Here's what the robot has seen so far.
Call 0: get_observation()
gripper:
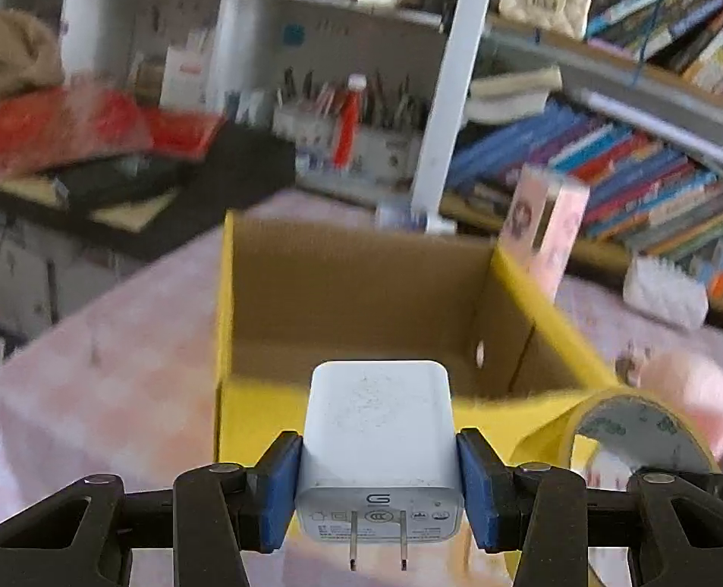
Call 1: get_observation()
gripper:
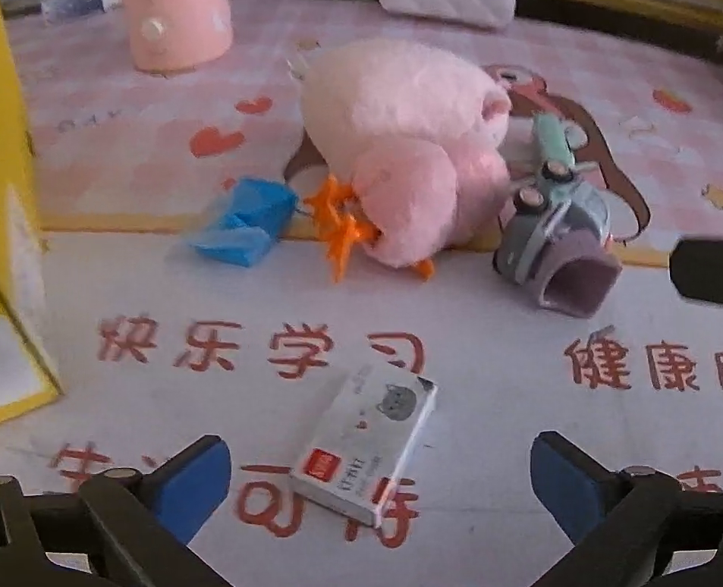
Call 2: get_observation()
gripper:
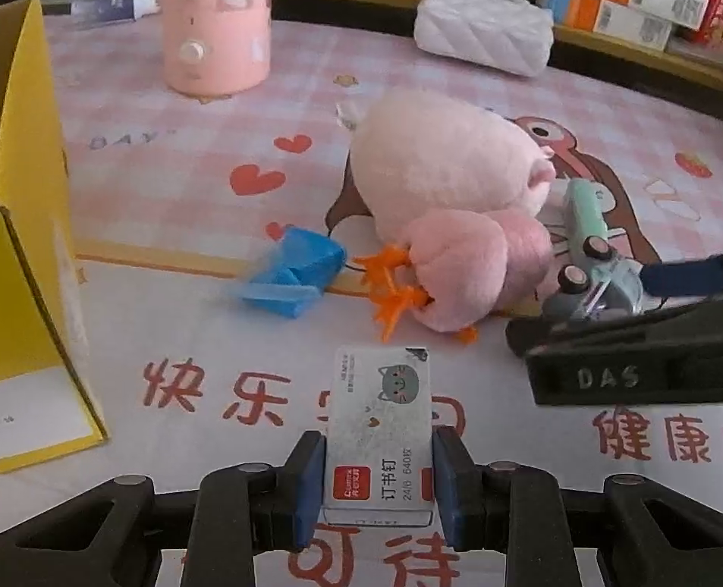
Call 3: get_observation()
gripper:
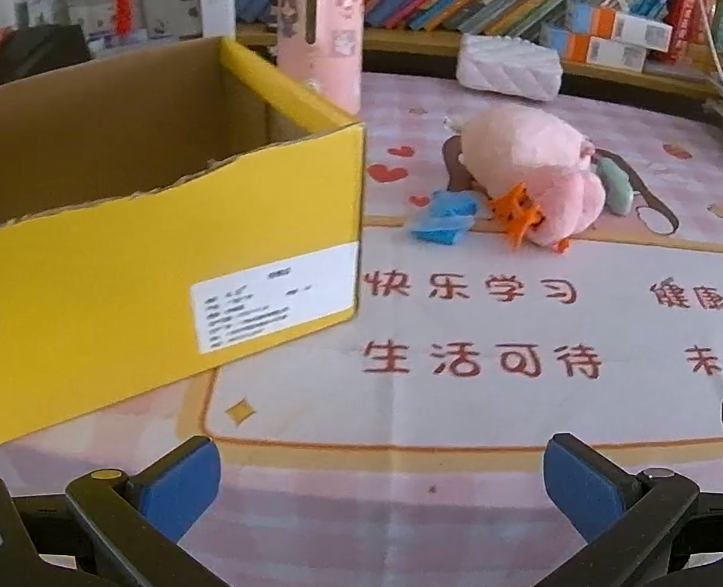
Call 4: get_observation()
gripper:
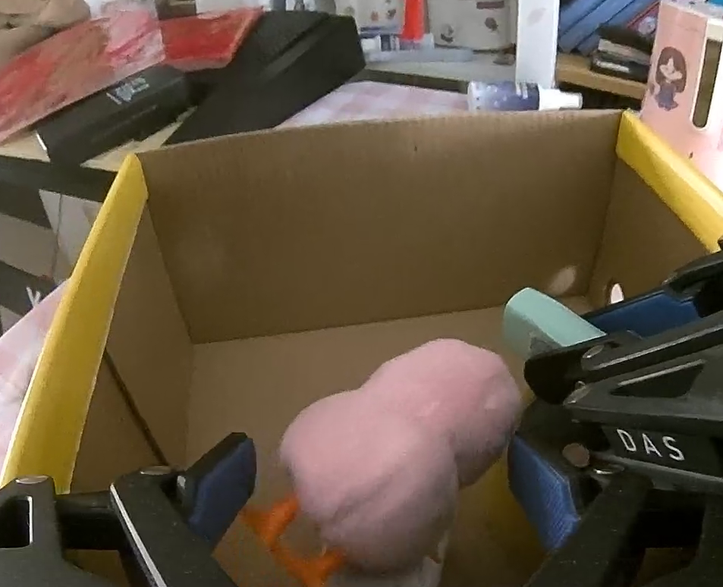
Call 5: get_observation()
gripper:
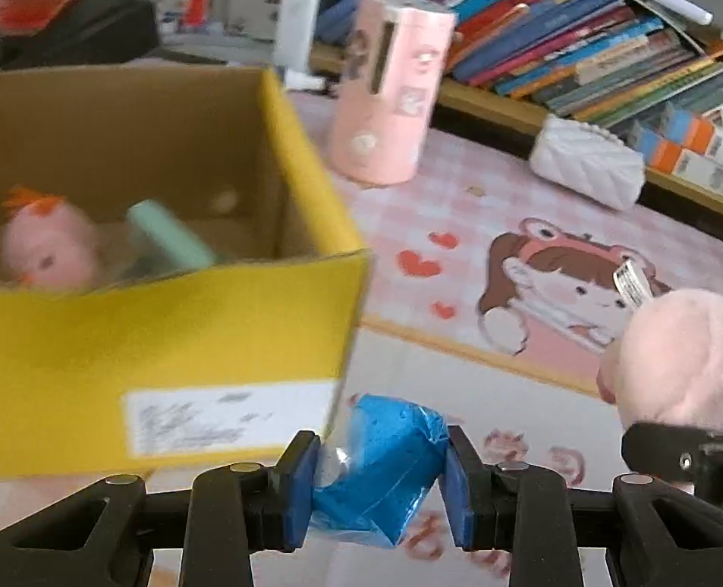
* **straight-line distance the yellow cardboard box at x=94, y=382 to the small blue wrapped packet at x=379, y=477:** 12.7 cm
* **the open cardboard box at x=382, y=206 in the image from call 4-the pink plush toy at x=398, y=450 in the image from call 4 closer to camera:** the pink plush toy
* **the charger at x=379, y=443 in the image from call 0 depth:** 12.9 cm
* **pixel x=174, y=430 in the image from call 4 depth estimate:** 23.9 cm
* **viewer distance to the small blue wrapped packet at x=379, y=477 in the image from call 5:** 12.0 cm
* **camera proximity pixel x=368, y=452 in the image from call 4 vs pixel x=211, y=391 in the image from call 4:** pixel x=368, y=452 in the image from call 4
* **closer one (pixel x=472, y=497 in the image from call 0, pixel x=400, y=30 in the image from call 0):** pixel x=472, y=497 in the image from call 0
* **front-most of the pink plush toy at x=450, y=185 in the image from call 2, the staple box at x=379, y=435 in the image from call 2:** the staple box
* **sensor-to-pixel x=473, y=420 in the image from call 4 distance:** 12.8 cm
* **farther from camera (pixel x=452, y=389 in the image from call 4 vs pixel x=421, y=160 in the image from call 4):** pixel x=421, y=160 in the image from call 4
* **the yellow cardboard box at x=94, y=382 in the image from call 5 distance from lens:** 19.3 cm
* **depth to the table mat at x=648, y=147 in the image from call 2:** 42.8 cm
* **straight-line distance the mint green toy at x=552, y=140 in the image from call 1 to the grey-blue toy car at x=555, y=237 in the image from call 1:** 9.7 cm
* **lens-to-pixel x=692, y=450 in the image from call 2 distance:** 22.3 cm
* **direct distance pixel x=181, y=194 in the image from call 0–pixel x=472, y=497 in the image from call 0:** 66.0 cm
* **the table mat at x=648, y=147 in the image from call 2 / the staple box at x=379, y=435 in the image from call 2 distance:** 40.6 cm
